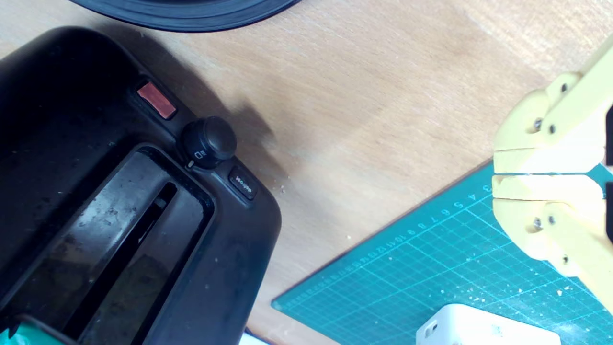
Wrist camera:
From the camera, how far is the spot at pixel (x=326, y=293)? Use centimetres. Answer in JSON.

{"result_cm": 48.8}

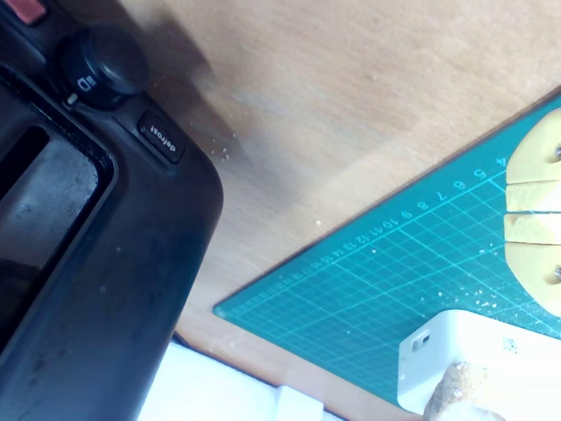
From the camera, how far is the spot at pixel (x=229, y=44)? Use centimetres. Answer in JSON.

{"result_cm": 24.8}

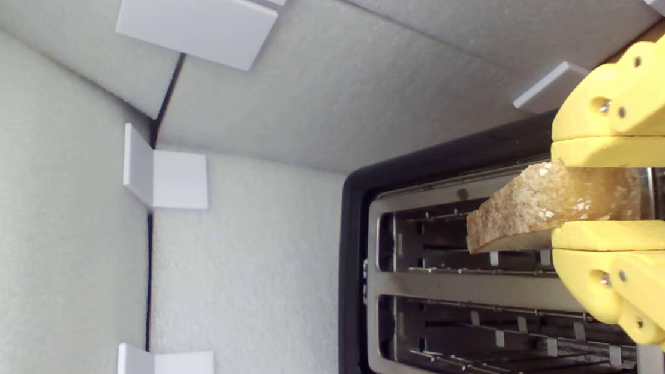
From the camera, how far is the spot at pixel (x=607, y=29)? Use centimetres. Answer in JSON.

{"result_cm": 49.1}

